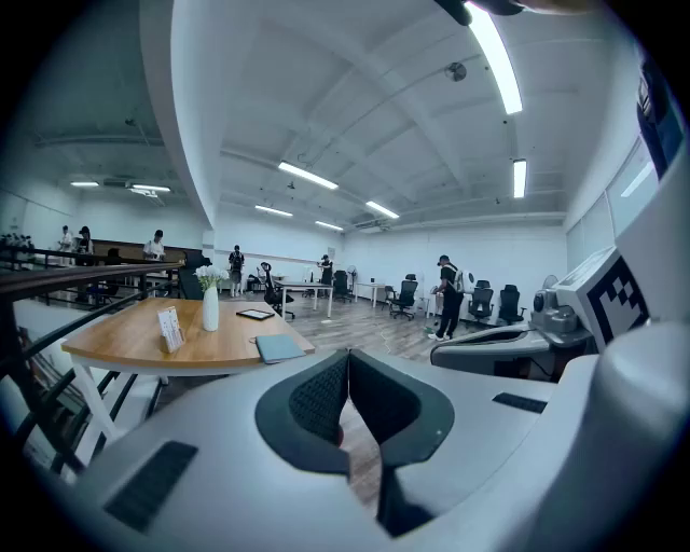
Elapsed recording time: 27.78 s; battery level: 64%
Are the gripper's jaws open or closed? Slightly open
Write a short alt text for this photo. Fisheye view from a gripper looking across a bright open office with a wooden table, desks, chairs and people.
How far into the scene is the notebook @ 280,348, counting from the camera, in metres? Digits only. 0.58
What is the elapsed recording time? The elapsed recording time is 27.78 s.
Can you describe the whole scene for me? This is a wide fisheye view of a large, bright room with white walls, long ceiling lights and a wood-look floor. A wooden-topped table with a white vase of flowers and a few flat items stands near the camera on the left. Farther back there are desks, black office chairs and several people standing around.
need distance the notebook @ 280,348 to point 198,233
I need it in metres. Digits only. 6.24
